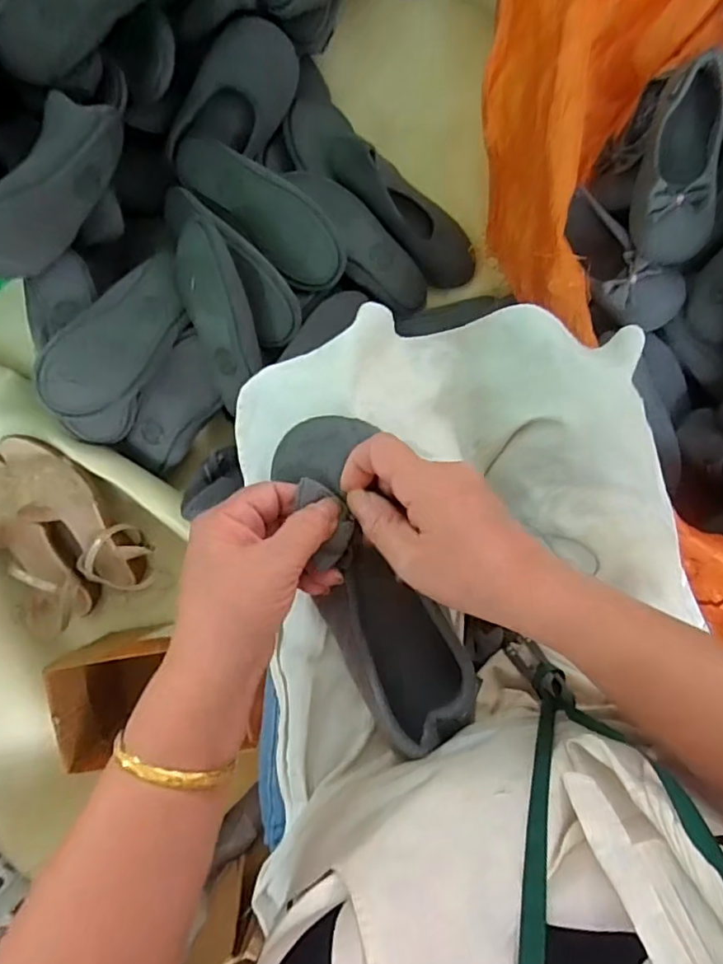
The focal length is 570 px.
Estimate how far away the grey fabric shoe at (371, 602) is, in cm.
35.8
